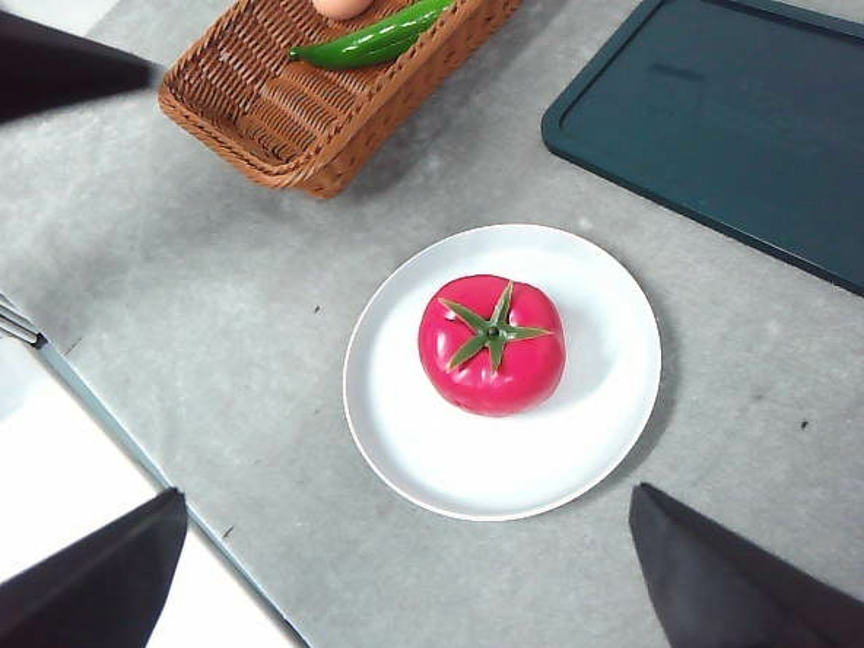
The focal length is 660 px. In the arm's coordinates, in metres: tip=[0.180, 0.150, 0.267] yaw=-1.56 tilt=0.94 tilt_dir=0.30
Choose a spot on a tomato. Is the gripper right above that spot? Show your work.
Tomato: pixel (494, 343)
Spot straight below the gripper: (583, 643)
Error right in the image ≈ -0.020 m
Error up in the image ≈ 0.133 m
Image right, in the arm's axes = (cos(yaw), sin(yaw)) = (cos(-1.56), sin(-1.56)) = (0.011, -1.000)
Image up, in the arm's axes = (-sin(yaw), cos(yaw)) = (1.000, 0.011)
Move = error right × image right + error up × image up = -0.020 × (0.011, -1.000) + 0.133 × (1.000, 0.011) = (0.133, 0.021) m
Target = tip + move = (0.180, 0.150) + (0.133, 0.021) = (0.313, 0.171) m
Distance to move = √(0.133² + 0.021²) = 0.135 m
Lined up (within 0.02 m)? 0.135 ≥ 0.02, so no
